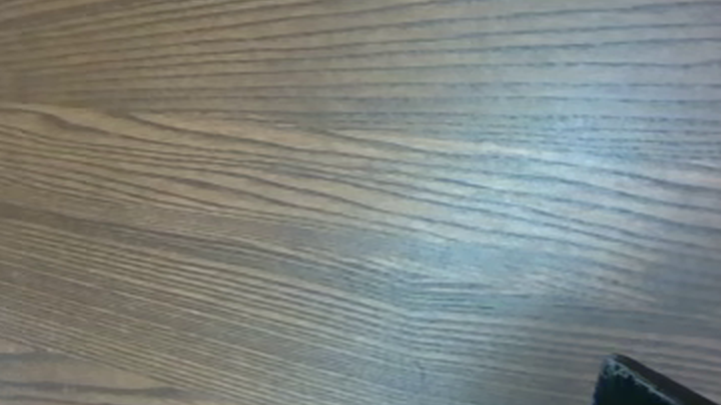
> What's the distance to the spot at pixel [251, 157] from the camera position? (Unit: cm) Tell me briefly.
38.7cm or so.
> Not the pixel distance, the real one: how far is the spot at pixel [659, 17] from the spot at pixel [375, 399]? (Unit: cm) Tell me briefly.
Close to 24.3cm.
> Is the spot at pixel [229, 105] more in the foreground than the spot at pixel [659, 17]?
no
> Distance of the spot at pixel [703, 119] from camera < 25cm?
no
